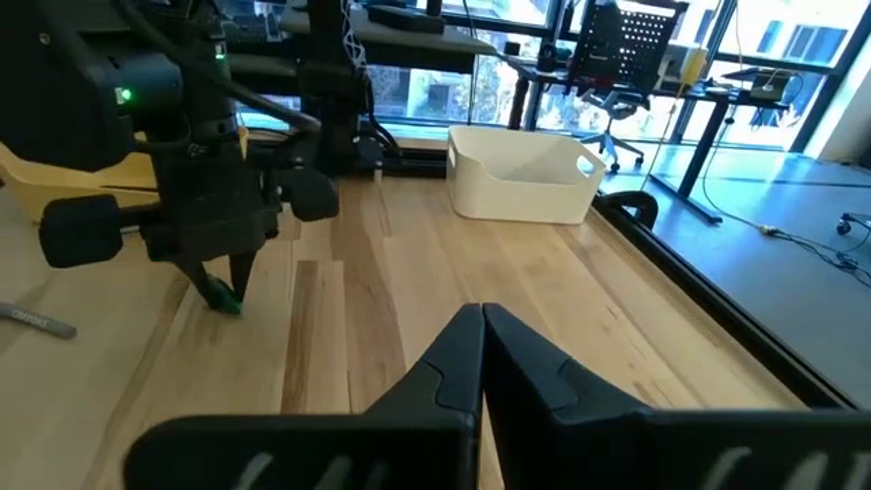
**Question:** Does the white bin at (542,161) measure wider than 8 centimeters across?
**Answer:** yes

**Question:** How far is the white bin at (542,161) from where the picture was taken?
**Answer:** Approximately 66.4 centimeters.

